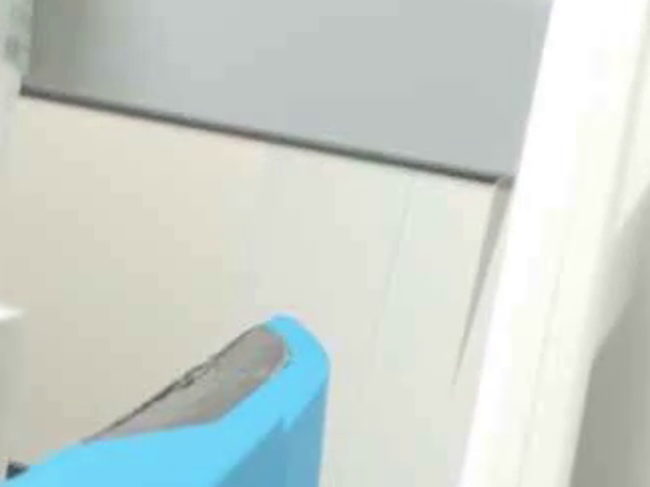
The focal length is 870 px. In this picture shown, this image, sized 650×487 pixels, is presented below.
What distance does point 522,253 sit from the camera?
18.5cm

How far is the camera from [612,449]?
0.772 feet

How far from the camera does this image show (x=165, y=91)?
0.635 feet

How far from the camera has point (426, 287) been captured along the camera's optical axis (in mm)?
302

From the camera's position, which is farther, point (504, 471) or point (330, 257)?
point (330, 257)

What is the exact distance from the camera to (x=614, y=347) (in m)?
0.24

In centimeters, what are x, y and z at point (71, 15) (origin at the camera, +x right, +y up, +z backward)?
(-5.7, 5.2, -19.4)

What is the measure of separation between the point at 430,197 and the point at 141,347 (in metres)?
0.79

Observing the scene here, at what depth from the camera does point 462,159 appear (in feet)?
0.63

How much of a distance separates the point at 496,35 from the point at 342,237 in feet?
0.61

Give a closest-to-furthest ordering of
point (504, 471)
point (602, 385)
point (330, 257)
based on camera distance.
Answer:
point (504, 471) → point (602, 385) → point (330, 257)

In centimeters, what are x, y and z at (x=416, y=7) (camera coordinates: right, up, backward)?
(1.9, 5.1, -19.1)

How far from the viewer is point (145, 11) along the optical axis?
19.3cm

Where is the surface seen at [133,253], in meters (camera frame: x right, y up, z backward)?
(-0.229, -0.012, -1.026)

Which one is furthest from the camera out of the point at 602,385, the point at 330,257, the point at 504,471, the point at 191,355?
the point at 191,355

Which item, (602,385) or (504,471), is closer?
(504,471)

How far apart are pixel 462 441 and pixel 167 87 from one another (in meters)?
0.10

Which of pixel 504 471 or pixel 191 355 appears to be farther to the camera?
pixel 191 355

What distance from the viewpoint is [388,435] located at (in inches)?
12.28

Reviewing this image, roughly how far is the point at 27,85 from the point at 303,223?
223 millimetres

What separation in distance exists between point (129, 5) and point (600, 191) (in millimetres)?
108

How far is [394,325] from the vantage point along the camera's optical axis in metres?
0.32

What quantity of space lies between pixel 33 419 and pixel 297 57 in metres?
0.98
